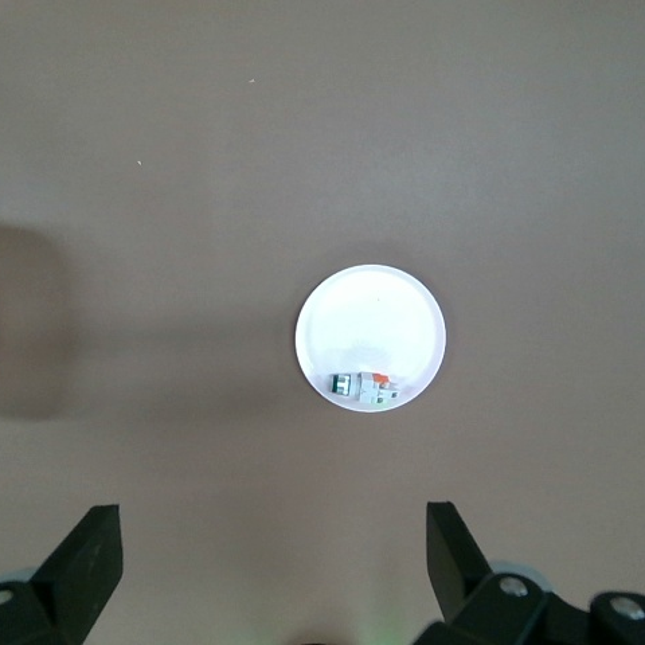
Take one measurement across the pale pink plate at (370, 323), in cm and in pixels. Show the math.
Actual size ≈ 18.7 cm
Edges: (294, 338), (445, 338)
Size in pixels = 445 − 294 = 151 px
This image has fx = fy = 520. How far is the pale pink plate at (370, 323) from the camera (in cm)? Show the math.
Distance from the camera = focal length × actual size ÷ size in pixels = 520 × 18.7 ÷ 151 = 64.4 cm
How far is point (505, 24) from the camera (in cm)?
59.9
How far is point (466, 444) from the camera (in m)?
0.677
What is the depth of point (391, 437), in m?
0.679
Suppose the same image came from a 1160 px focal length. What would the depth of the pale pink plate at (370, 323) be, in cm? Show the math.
Distance from the camera = focal length × actual size ÷ size in pixels = 1160 × 18.7 ÷ 151 = 143.7 cm
